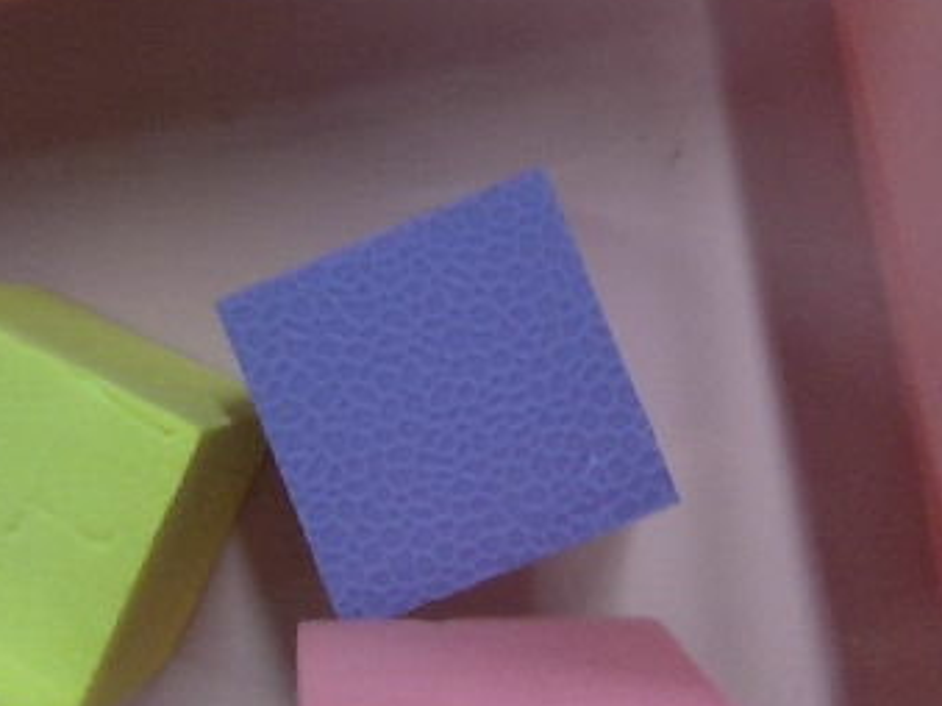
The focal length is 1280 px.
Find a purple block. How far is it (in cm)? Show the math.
Pixel: (459, 432)
Opposite edges: (378, 236), (513, 568)
Span in the image = √((513 − 378)² + (568 − 236)²) = 358 px
Actual span ≈ 6.0 cm
Distance from the camera = focal length × actual span / span in the image = 1280 × 6.0 / 358 = 21.5 cm
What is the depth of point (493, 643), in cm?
20.7
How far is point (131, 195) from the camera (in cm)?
28.4
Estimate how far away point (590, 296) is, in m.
0.21
